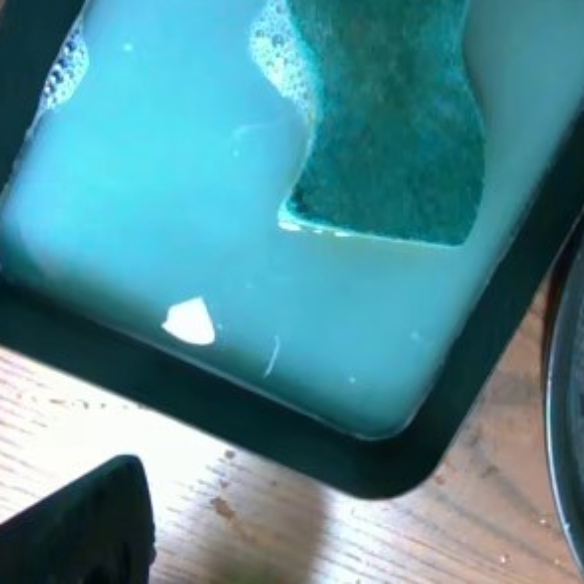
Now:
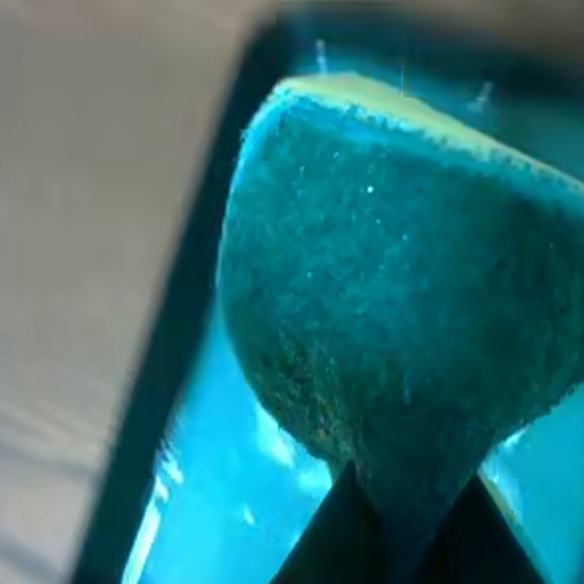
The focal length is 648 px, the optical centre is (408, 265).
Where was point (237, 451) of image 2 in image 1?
[146, 84]
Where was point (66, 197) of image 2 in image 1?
out of view
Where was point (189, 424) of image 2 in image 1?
[87, 42]
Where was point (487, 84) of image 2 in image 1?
out of view
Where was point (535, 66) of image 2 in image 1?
out of view
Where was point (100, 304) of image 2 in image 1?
out of view
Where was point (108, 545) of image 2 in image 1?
out of view
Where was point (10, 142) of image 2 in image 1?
out of view
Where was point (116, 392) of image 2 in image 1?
out of view
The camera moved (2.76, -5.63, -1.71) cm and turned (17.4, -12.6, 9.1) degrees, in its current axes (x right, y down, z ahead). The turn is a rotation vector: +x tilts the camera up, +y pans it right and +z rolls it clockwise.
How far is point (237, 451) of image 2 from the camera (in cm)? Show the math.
In image 1: (146, 84)
Lens distortion: small
Corrected for the turn = (146, 84) rotated by (-17.4, 12.6, -9.1) degrees = (298, 319)
Disparity in y = 319 − 451 = -132 px
Pixels from centre = 319 − 265 = 54 px
Depth = (focal length × move down − pixels from centre × move ahead) ÷ disparity = (648 × (-5.63) − 54 × (-1.71)) ÷ (-132) = (-3648.24 − (-92.34)) ÷ (-132) = -3555.9 ÷ (-132) = 26.9 cm
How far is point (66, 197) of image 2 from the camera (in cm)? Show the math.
In image 1: out of view, so can't triangulate
Depth by eye ≈ 28.7 cm
